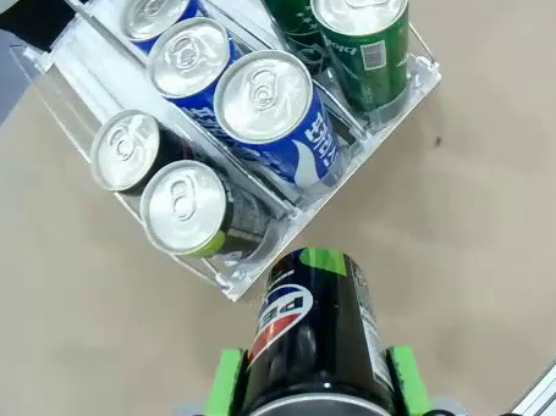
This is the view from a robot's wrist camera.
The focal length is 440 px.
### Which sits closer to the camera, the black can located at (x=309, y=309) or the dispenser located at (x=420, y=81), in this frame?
The black can.

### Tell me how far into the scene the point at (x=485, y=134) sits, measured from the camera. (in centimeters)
32.1 centimeters.

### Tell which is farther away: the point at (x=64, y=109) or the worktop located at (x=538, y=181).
The point at (x=64, y=109).

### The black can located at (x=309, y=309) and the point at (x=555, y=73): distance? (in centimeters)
31.8 centimeters.

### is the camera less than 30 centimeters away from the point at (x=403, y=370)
Yep.

